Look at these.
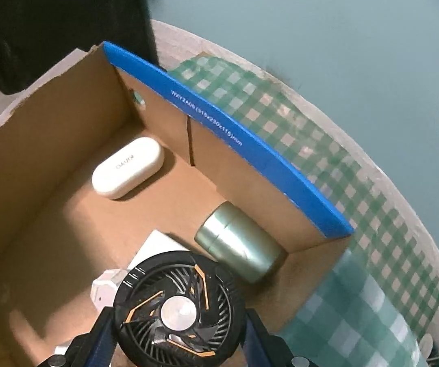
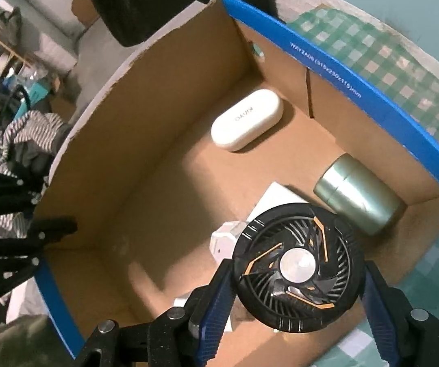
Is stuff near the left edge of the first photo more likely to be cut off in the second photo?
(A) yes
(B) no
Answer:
(B)
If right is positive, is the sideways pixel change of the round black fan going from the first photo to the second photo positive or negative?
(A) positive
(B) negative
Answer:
(A)
